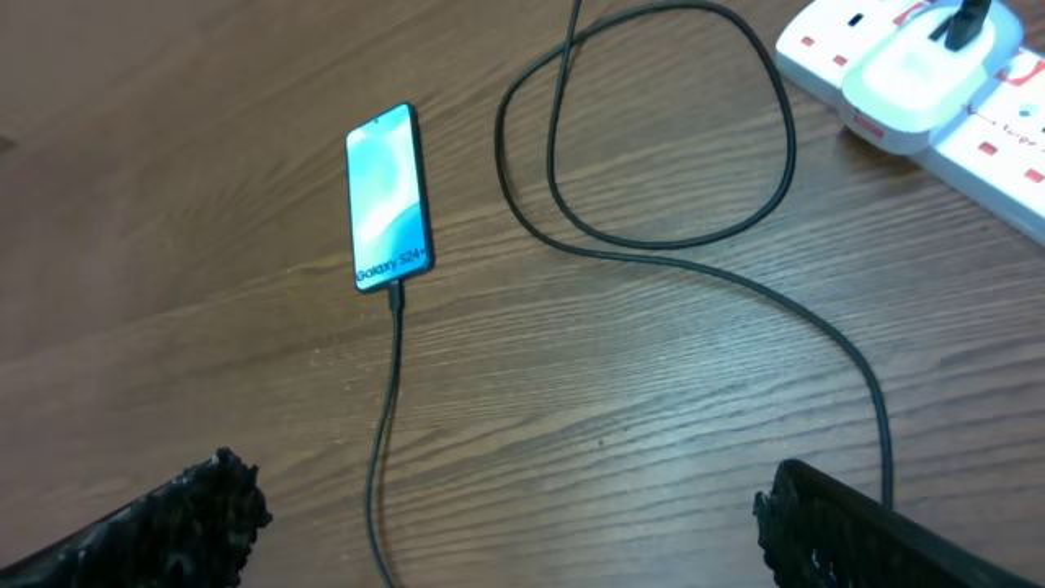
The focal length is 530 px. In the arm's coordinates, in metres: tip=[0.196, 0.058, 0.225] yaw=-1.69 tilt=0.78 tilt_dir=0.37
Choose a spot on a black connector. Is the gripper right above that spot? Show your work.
Black connector: pixel (967, 30)
Going straight down, the gripper lands at: (692, 442)
Offset right in the picture ≈ 0.137 m
Offset up in the picture ≈ 0.180 m
Picture right, in the arm's axes = (cos(yaw), sin(yaw)) = (cos(-1.69), sin(-1.69)) = (-0.119, -0.993)
Picture up, in the arm's axes = (-sin(yaw), cos(yaw)) = (0.993, -0.119)
Move = offset right × picture right + offset up × picture up = 0.137 × (-0.119, -0.993) + 0.180 × (0.993, -0.119) = (0.162, -0.157) m
New position = tip + move = (0.196, 0.058) + (0.162, -0.157) = (0.358, -0.099) m
Distance to move = √(0.162² + (-0.157)²) = 0.226 m
Lined up (within 0.02 m)? 0.226 ≥ 0.02, so no
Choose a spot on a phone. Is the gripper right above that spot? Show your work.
Phone: pixel (394, 255)
Going straight down, the gripper lands at: (692, 442)
Offset right in the picture ≈ -0.219 m
Offset up in the picture ≈ 0.140 m
Picture right, in the arm's axes = (cos(yaw), sin(yaw)) = (cos(-1.69), sin(-1.69)) = (-0.119, -0.993)
Picture up, in the arm's axes = (-sin(yaw), cos(yaw)) = (0.993, -0.119)
Move = offset right × picture right + offset up × picture up = -0.219 × (-0.119, -0.993) + 0.140 × (0.993, -0.119) = (0.165, 0.201) m
New position = tip + move = (0.196, 0.058) + (0.165, 0.201) = (0.361, 0.259) m
Distance to move = √(0.165² + 0.201²) = 0.260 m
Lined up (within 0.02 m)? 0.260 ≥ 0.02, so no
